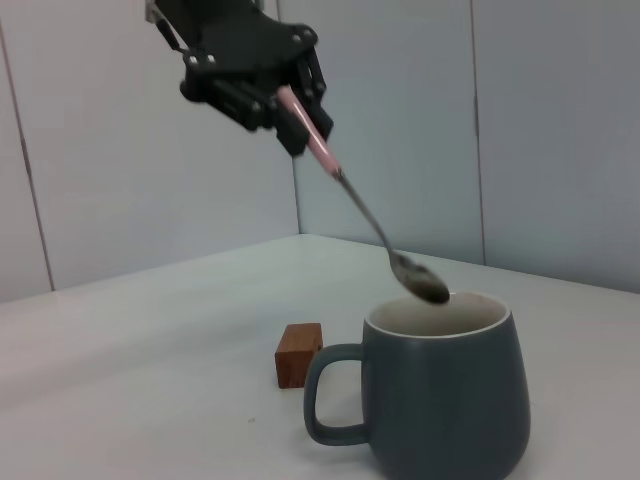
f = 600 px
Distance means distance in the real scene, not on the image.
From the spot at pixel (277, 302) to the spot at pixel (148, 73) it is 40 centimeters.
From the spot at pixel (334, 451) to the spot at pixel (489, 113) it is 48 centimeters.
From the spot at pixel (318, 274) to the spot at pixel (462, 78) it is 30 centimeters.
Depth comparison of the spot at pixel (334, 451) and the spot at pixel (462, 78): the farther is the spot at pixel (462, 78).
